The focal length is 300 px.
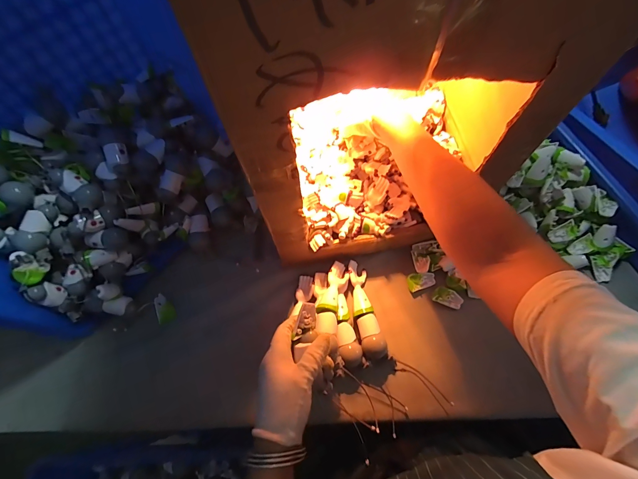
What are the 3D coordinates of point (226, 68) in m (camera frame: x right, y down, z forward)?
(-0.058, -0.107, 0.189)

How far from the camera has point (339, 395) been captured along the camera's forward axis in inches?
17.00

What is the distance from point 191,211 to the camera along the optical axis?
515 millimetres

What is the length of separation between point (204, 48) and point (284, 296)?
40.8 cm

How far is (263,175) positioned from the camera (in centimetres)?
28.6

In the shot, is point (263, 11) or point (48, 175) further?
point (48, 175)

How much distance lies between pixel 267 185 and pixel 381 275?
280 mm

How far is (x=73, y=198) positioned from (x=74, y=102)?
6.43 inches

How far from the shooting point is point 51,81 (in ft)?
1.45

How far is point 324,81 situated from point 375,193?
28.2cm

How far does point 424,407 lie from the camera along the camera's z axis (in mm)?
419

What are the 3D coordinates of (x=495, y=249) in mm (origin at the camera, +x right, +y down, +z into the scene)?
(169, 10, 287)

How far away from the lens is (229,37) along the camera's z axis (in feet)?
0.56

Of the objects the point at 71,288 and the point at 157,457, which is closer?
the point at 71,288

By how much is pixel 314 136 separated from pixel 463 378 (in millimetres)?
447

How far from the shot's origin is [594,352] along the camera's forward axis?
0.652 feet

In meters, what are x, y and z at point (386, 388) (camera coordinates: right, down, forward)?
(0.096, 0.214, 0.431)

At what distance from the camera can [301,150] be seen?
19.73 inches

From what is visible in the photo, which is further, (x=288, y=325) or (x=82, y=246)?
(x=82, y=246)

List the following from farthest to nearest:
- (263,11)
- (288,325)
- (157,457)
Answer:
1. (157,457)
2. (288,325)
3. (263,11)

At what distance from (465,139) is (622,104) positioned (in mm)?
363

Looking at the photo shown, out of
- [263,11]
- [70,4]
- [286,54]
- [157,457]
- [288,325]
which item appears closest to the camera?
[263,11]

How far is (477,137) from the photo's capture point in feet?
1.44
